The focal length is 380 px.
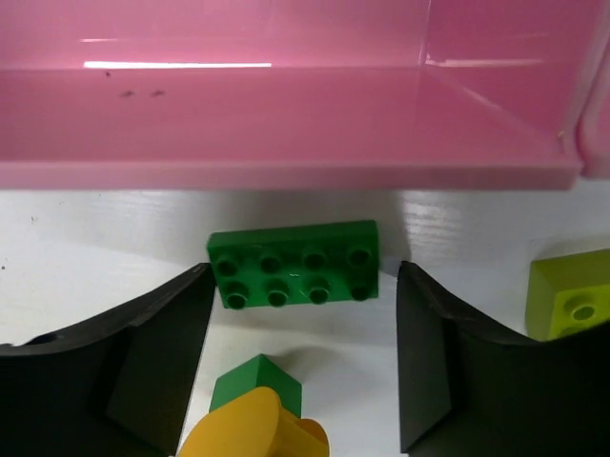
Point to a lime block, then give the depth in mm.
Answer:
(570, 297), 135 mm

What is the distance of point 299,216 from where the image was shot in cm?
14.0

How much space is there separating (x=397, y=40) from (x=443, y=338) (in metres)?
0.082

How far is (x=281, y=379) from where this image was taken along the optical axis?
182mm

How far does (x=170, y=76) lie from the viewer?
0.350ft

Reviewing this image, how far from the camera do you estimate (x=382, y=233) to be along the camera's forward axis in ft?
0.470

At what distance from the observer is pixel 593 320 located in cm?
13.9

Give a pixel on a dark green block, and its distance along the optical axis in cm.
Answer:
[250, 381], 17.1 cm

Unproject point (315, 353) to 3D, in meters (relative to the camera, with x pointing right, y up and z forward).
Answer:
(0.005, -0.058, 0.179)

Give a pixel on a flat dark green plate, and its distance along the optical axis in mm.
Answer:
(294,265), 139 mm

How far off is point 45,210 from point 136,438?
0.099 meters

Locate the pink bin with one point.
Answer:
(286, 124)

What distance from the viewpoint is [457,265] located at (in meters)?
0.150

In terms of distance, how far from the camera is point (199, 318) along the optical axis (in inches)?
5.11

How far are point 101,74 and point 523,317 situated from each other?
0.612 feet

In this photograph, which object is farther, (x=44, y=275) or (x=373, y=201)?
(x=44, y=275)

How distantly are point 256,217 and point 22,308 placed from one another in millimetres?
120

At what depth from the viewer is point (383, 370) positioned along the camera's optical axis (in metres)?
0.185

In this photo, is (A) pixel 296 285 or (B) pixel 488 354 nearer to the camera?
(B) pixel 488 354

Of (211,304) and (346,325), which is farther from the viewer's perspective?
(346,325)

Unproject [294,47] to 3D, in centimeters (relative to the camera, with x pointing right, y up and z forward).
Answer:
(-0.3, 5.4, 10.8)

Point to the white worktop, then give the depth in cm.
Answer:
(95, 238), 14.7 cm
